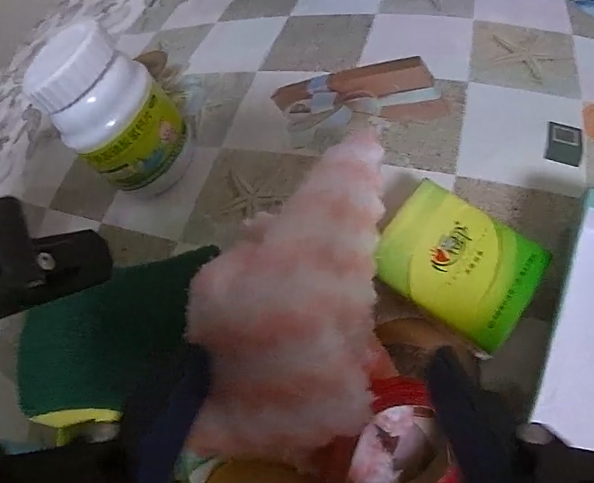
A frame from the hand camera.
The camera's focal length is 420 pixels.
### Compute the depth of the spot at pixel <65, 123> in camera coordinates.
0.177 meters

### Guess how far the spot at pixel <169, 193> is from the lens.
0.237 meters

### Tell me how far it is between the spot at pixel <415, 292> and the spot at pixel <65, 123>.
0.179 meters

